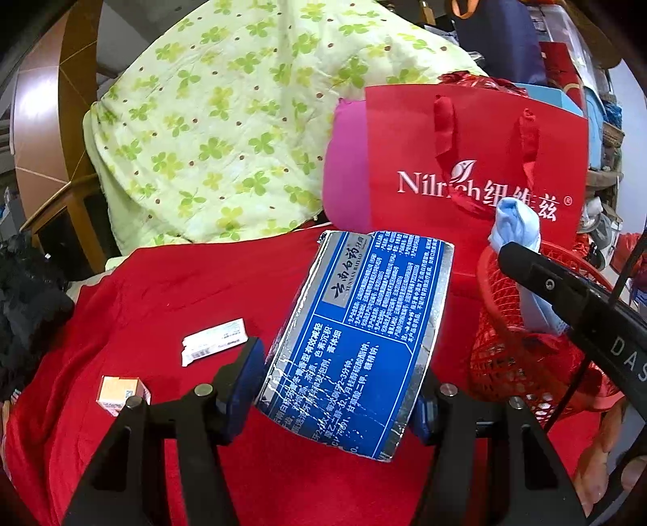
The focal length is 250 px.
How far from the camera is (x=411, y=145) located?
0.299 meters

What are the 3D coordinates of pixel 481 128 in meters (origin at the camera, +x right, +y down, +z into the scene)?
(0.208, -0.196, 0.233)

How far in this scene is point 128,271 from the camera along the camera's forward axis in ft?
1.691

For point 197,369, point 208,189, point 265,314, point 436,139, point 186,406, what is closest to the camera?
point 186,406

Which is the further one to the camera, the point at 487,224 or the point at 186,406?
the point at 487,224

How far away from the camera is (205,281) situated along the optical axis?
0.541 metres

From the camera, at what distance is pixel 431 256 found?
3.69 inches

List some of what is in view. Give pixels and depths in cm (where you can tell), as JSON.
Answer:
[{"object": "green clover quilt", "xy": [226, 121], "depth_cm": 75.3}, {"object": "basket", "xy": [521, 356], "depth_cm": 12.5}, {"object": "white paper label", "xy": [214, 342], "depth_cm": 34.4}, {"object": "red cloth", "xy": [169, 291], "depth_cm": 52.2}, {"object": "small orange box", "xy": [121, 395]}, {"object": "pink pillow", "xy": [347, 170], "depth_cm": 52.1}]

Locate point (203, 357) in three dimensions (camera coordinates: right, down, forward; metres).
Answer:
(-0.191, 0.127, 0.349)

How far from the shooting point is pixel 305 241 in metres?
0.650

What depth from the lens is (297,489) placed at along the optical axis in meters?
0.178

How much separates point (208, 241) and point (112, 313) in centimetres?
40.3

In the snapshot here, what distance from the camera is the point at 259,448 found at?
221mm

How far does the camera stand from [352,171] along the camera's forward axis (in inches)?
20.05

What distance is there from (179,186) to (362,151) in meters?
0.671

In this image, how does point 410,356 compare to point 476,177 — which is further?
point 476,177

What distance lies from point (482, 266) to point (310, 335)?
0.197 m

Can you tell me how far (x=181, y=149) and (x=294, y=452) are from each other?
0.984m
